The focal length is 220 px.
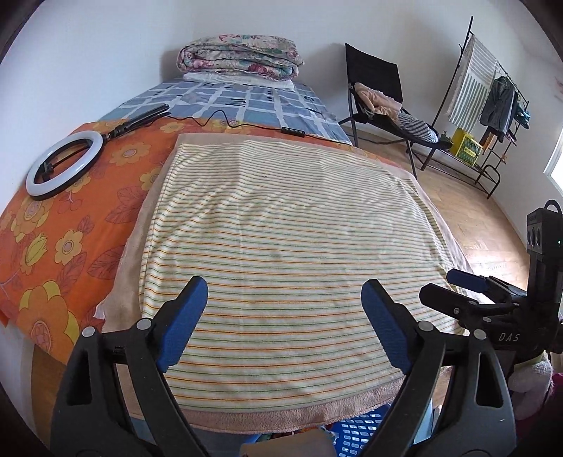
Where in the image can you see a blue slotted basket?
(358, 430)

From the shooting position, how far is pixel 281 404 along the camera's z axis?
154 millimetres

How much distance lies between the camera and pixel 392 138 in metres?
1.711

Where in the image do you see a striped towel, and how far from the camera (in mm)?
(281, 253), 278 mm

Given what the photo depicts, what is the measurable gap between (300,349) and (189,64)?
4.503 feet

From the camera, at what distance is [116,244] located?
0.776 feet

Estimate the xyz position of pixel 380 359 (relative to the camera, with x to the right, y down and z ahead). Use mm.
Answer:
(117, 165, 201)

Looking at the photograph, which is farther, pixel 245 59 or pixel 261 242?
pixel 245 59

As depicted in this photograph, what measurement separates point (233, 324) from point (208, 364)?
5.1cm

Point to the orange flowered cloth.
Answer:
(70,225)

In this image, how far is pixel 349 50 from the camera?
124.8 centimetres

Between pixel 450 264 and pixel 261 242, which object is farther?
pixel 450 264

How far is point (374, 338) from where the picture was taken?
0.221m

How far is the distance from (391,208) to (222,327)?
1.258 feet

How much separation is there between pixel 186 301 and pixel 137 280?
0.565 ft

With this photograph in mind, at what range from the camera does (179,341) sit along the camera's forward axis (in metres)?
0.070

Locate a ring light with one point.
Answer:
[65, 163]

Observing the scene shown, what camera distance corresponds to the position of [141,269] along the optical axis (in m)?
0.209

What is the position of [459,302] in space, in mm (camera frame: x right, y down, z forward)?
(130, 59, 111)

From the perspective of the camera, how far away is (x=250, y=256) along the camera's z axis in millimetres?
265

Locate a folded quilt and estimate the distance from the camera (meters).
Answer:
(241, 56), 0.954 meters

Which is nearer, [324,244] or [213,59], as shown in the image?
[324,244]

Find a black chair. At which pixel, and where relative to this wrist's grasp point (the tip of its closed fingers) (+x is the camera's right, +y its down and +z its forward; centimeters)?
(375, 73), offset (73.2, -119.8, 116.7)
